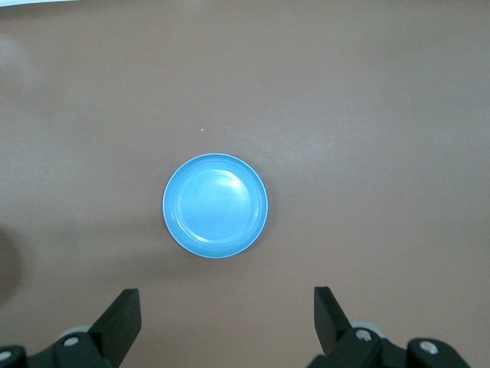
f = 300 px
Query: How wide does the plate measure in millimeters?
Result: 197 mm
